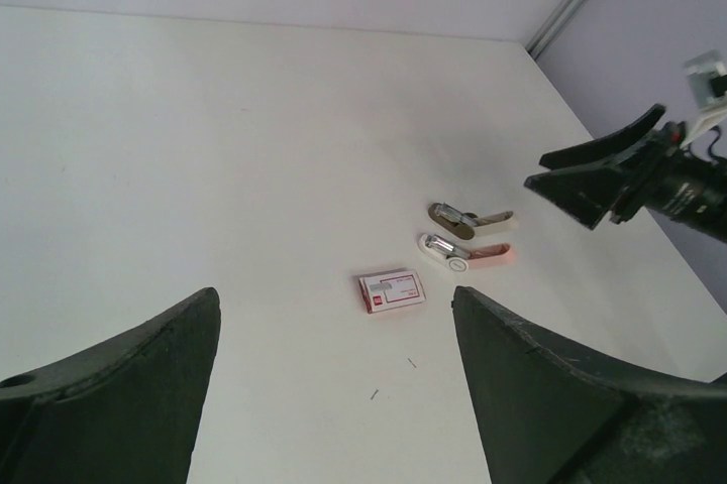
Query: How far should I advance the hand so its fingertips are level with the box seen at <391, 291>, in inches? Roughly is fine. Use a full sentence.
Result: Along the gripper's pointing direction, the box seen at <391, 291> lies ahead of the fingertips by 7 inches.
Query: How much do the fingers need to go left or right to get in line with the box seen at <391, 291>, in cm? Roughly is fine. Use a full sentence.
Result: The left-right offset of the box seen at <391, 291> with respect to the end effector is 6 centimetres to the right.
